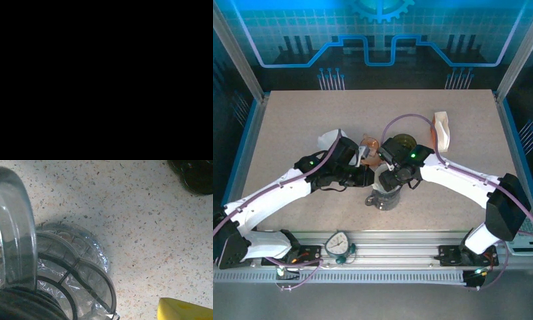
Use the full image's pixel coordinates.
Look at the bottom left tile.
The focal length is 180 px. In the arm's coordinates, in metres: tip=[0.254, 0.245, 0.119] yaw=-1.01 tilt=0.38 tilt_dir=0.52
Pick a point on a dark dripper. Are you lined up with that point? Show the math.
Dark dripper: at (204, 160)
Spot straight below the gripper: (97, 263)
Gap right in the picture ~ 0.109 m
Gap up in the picture ~ 0.108 m
Picture right, in the arm's axes = (cos(yaw), sin(yaw)) = (cos(-1.01), sin(-1.01)) = (0.532, -0.847)
Picture up, in the arm's axes = (-sin(yaw), cos(yaw)) = (0.847, 0.532)
Move = gap right * picture right + gap up * picture up = 0.109 * (0.532, -0.847) + 0.108 * (0.847, 0.532) = (0.149, -0.035) m
Goal = tip + move = (0.254, 0.245) + (0.149, -0.035) = (0.403, 0.210) m
Distance to move = sqrt(0.149**2 + (-0.035)**2) = 0.153 m
Lined up (within 0.02 m)? 0.153 >= 0.02, so no
